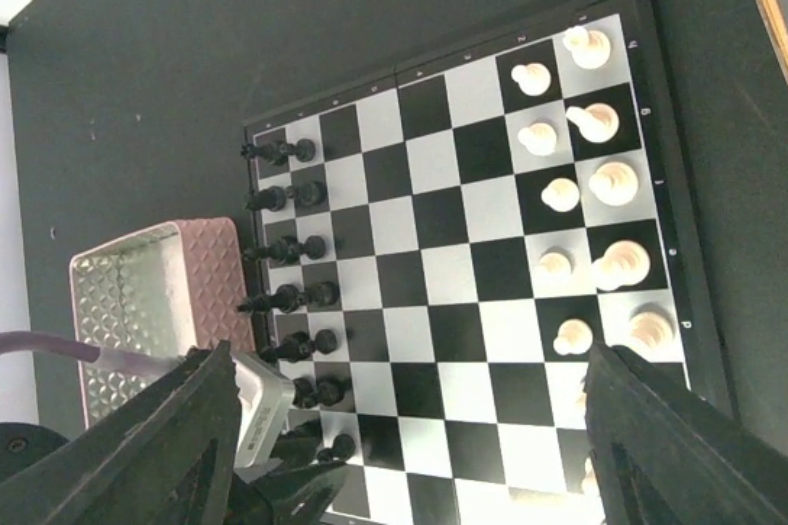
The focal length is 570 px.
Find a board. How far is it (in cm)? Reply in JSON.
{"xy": [464, 421], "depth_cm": 30.6}
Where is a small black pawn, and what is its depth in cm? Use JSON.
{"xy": [271, 199], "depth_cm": 38.1}
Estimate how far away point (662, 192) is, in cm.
25.0
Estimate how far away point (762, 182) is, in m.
0.241
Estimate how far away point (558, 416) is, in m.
0.275
